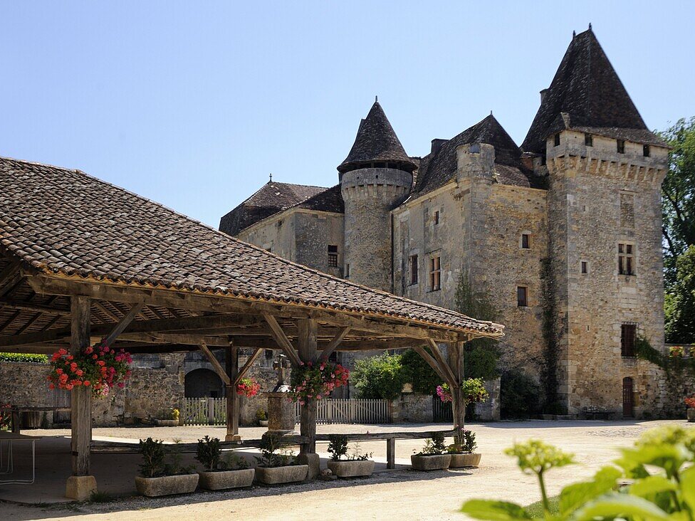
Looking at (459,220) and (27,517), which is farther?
(459,220)

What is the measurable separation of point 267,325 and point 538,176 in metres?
23.1

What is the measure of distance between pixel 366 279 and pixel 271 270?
78.1 feet

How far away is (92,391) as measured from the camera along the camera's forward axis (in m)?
10.2

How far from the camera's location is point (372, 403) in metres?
27.8

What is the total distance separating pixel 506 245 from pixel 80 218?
71.7ft

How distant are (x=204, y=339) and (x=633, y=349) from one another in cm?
2034

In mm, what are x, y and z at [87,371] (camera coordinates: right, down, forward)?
(-3176, 1364, 9918)

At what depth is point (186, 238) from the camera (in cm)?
1322

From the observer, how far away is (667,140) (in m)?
47.2

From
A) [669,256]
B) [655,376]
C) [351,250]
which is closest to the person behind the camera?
[655,376]

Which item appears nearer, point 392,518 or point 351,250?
point 392,518

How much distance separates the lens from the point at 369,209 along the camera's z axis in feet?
121

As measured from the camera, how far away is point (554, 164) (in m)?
31.7

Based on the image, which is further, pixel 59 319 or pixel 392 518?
pixel 59 319

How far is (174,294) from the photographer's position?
35.2ft

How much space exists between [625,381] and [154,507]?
25.6m

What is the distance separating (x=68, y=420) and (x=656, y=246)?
75.8 feet

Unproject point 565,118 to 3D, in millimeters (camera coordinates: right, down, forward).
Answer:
(8518, -5562, 31348)

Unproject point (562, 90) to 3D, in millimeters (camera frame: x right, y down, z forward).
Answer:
(9377, -7449, 34972)

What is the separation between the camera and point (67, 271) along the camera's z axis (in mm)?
9270

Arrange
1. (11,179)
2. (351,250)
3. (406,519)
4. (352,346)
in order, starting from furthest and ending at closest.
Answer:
1. (351,250)
2. (352,346)
3. (11,179)
4. (406,519)

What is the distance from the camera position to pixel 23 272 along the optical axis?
9.38 meters
